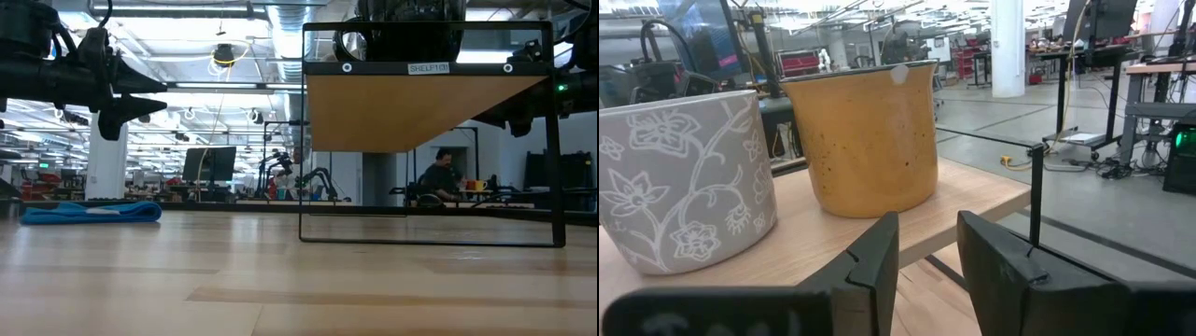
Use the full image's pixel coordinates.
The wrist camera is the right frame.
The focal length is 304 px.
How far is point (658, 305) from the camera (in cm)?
3.6
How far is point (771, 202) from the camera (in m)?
0.20
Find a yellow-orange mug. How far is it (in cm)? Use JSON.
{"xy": [865, 140], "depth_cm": 18.8}
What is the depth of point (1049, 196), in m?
2.24
